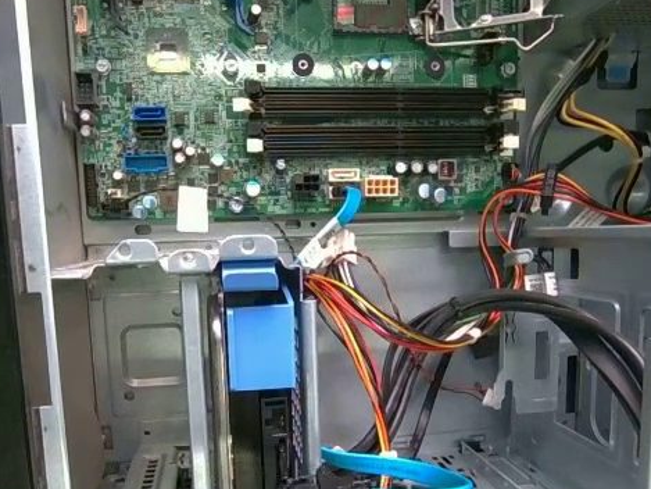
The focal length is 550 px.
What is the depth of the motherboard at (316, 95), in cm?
30.1
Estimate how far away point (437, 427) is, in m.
0.357
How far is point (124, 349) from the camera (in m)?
0.325
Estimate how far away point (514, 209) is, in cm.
32.6
